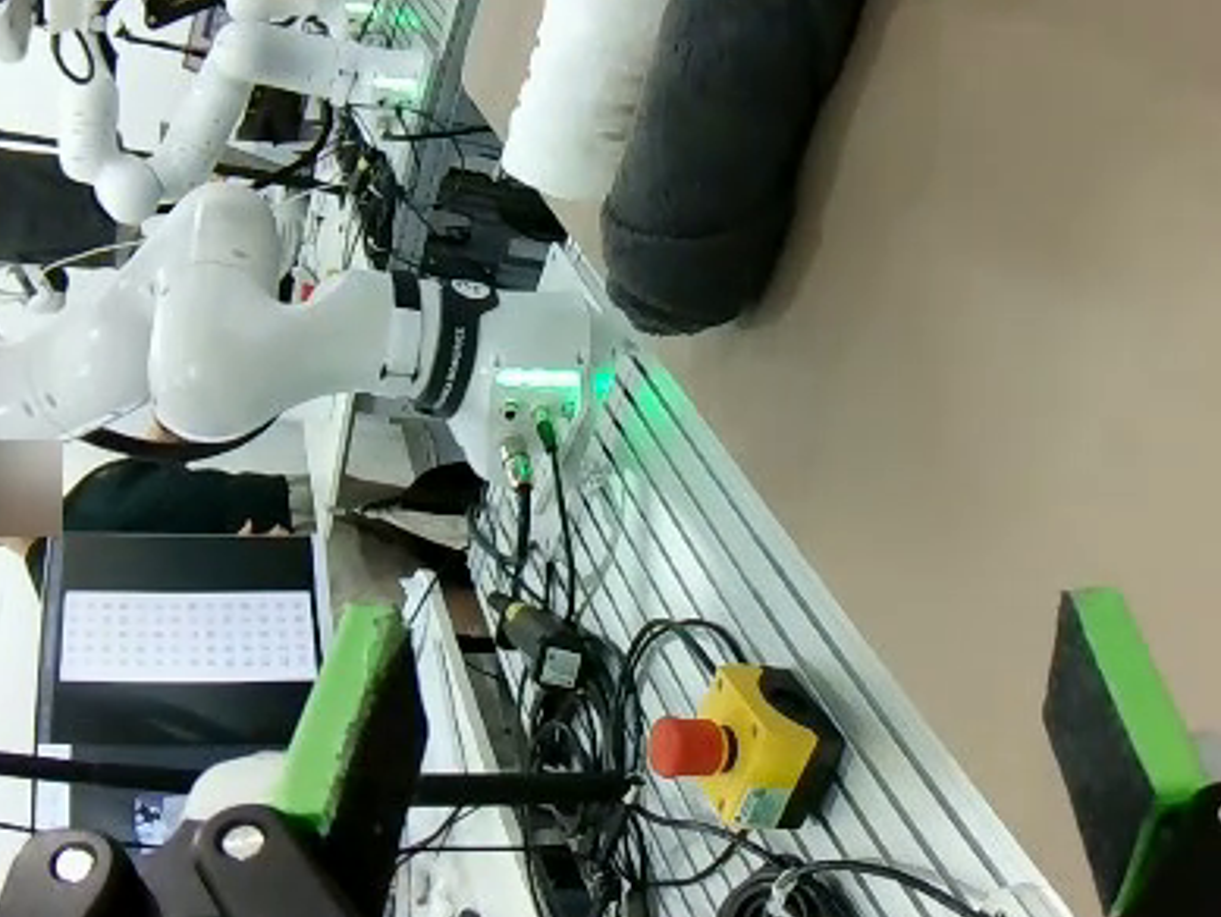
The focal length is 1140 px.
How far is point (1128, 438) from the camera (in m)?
0.328
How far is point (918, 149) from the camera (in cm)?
43.8
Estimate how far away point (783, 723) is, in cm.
64.2
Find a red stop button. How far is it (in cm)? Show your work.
Pixel: (701, 748)
Edges: (648, 747), (736, 747)
Size in pixels = 736 - 648 = 88 px
True size ≈ 5.1 cm
Distance = focal length × true size / size in pixels = 1140 × 5.1 / 88 = 66.1 cm
